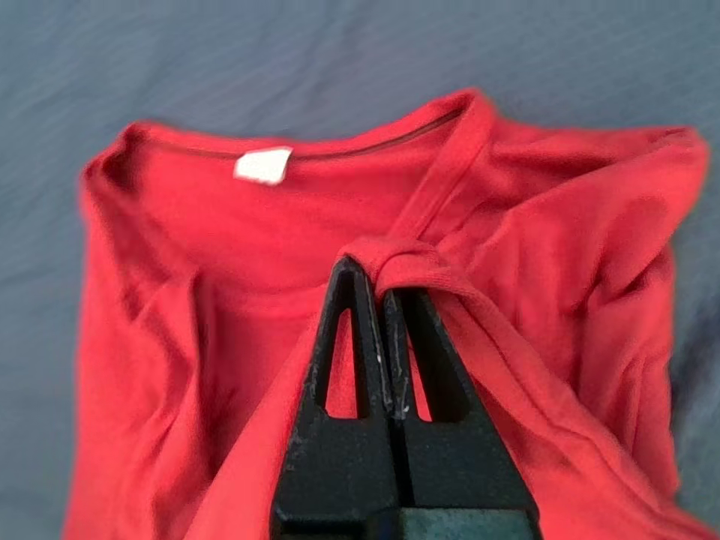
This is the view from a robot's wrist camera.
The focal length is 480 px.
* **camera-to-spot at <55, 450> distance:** 30 cm.
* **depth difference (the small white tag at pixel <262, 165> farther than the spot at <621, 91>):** 4 cm.
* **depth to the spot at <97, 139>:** 30 cm.
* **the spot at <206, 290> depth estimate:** 26 cm.
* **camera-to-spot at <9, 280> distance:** 32 cm.
